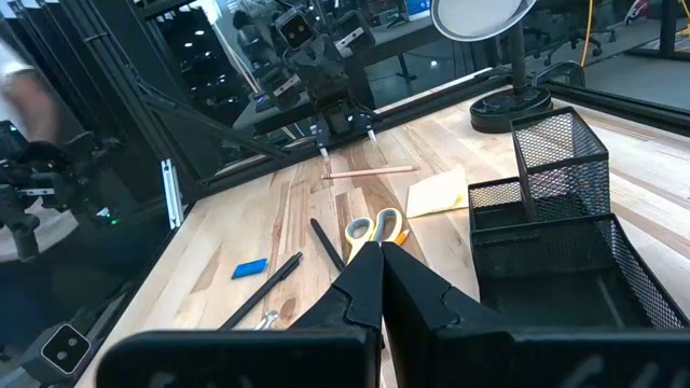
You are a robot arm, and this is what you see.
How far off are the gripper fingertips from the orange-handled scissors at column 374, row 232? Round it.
0.31 m in a straight line.
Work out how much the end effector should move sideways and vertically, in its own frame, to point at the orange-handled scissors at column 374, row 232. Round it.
It's 0.02 m to the right and 0.13 m down.
